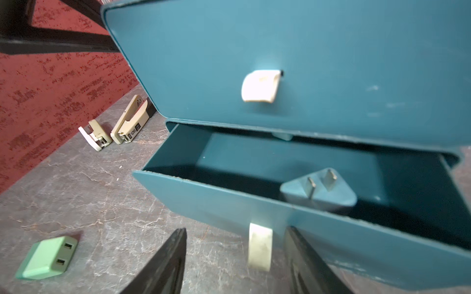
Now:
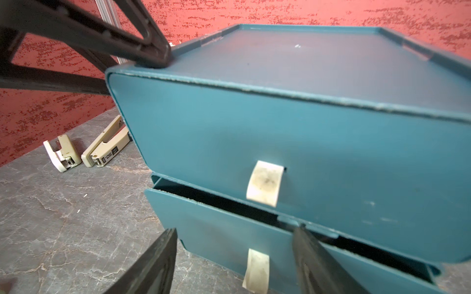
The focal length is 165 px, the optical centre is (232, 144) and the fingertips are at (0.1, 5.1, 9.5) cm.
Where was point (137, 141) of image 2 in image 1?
[147, 85]
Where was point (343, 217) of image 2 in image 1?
[347, 115]
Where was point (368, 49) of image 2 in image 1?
out of view
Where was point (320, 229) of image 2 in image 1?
[329, 137]
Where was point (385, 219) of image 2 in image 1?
[390, 105]
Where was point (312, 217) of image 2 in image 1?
[316, 125]
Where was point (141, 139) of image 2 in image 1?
[147, 80]
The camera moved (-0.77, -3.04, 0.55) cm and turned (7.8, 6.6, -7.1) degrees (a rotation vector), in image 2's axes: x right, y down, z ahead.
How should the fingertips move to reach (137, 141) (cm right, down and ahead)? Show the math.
Same point in image 1: (147, 85)
Lens distortion: small
Corrected for the turn = (147, 85) rotated by (-7.8, -6.6, 7.1) degrees = (133, 95)
Shift in y = 95 - 141 = -46 px
Pixels from centre = 95 - 144 = -49 px
Depth = (focal length * move down - pixels from centre * move ahead) / shift = (165 * (-3.04) - (-49) * 0.55) / (-46) = (-501.6 - (-26.95)) / (-46) = -474.65 / (-46) = 10.3 cm
Right of the camera = (x - centre x) * depth / focal length = (137 - 232) * 10.3 / 165 = -5.9 cm
Down from the camera = (y - centre y) * depth / focal length = (141 - 144) * 10.3 / 165 = -0.2 cm
From the fingertips = (right, down, depth) - fingertips = (-5.9, -0.2, 10.3) - (0.1, 5.1, 9.5) = (-6.0, -5.3, 0.8) cm
Between the fingers? no
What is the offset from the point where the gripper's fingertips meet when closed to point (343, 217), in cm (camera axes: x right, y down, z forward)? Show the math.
Same point in image 1: (347, 115)
Lens distortion: small, but non-square pixels can throw off triangulation
Depth ~ 8.6 cm
Right of the camera ~ 5.8 cm
Down from the camera ~ 3.6 cm
From the fingertips = (right, down, depth) - fingertips = (5.8, 3.6, 8.6) - (0.1, 5.1, 9.5) = (5.7, -1.5, -0.9) cm
Between the fingers? no
